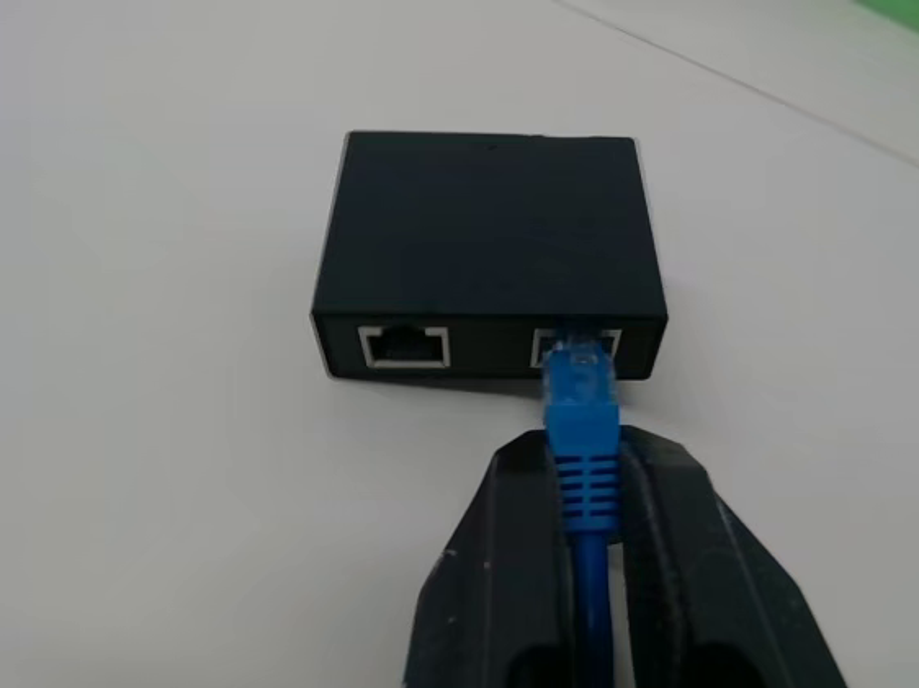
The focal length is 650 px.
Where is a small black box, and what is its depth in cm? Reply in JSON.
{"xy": [478, 245], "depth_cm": 10.3}
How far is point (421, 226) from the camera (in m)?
0.105
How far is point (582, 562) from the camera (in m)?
0.087
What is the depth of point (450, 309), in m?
0.095
